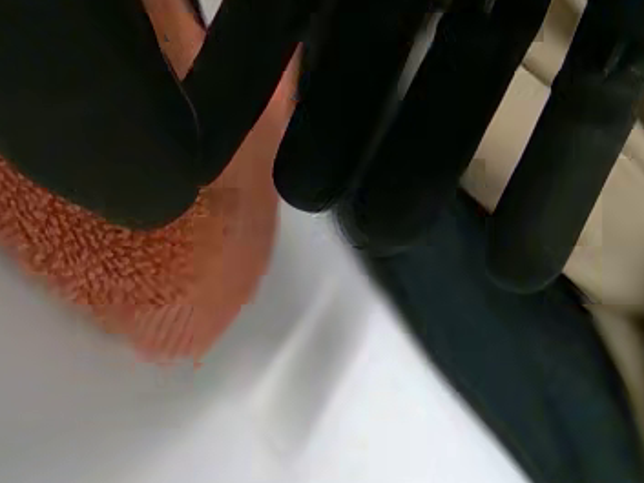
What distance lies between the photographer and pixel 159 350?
154 millimetres

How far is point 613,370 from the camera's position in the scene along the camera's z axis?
230mm

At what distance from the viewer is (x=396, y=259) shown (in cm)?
21.9

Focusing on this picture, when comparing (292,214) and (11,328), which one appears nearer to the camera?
(11,328)

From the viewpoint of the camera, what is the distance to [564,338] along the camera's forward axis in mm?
221

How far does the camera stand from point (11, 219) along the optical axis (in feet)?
0.457

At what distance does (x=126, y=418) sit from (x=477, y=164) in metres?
0.117

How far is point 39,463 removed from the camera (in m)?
0.125

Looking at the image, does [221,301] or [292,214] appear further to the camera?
[292,214]

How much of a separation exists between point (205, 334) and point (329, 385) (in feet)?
0.137

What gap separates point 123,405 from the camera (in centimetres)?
14.2

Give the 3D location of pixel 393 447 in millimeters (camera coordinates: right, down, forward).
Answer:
(20, 57, 198)

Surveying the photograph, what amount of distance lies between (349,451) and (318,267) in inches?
2.13

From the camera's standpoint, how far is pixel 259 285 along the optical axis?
7.39 inches

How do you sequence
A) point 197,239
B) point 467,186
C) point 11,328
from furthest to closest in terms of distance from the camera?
point 467,186
point 197,239
point 11,328

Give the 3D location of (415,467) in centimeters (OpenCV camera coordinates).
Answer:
(2.6, 6.4, 20.1)

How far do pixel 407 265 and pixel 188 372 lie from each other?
85 millimetres

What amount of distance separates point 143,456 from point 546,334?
132 mm

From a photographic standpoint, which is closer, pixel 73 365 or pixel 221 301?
pixel 73 365

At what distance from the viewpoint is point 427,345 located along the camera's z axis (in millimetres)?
229

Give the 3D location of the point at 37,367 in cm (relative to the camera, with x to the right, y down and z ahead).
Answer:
(-5.3, 2.4, 13.3)

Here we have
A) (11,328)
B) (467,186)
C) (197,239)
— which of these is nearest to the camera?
(11,328)

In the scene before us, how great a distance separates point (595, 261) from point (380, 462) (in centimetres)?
7.9
